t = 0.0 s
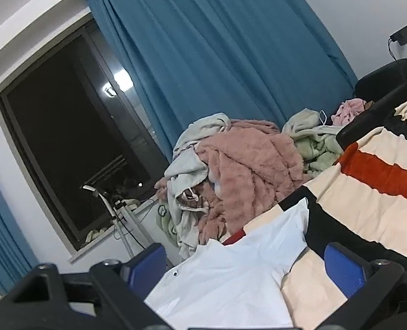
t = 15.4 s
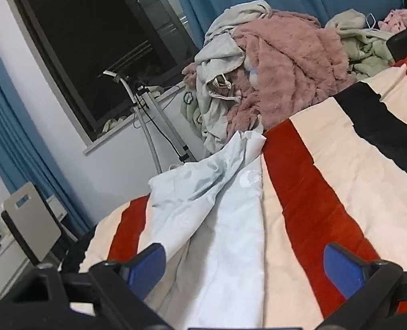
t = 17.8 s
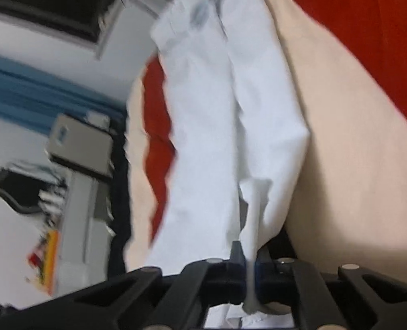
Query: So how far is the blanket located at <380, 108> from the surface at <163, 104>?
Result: 0.45 m
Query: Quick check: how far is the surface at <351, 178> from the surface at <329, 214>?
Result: 0.03 m
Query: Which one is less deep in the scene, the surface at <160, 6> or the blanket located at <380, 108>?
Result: the blanket located at <380, 108>
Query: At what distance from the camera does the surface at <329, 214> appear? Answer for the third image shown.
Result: 0.19 m
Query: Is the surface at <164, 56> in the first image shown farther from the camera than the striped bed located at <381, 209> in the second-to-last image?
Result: yes
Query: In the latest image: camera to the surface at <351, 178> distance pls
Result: 0.18 m
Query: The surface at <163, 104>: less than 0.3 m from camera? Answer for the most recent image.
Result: no
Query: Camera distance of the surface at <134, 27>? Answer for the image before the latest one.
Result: 1.78 m
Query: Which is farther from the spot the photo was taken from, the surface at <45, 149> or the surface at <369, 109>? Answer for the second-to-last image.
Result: the surface at <45, 149>
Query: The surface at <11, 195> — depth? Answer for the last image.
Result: 1.55 m
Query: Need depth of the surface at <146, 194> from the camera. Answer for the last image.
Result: 0.51 m
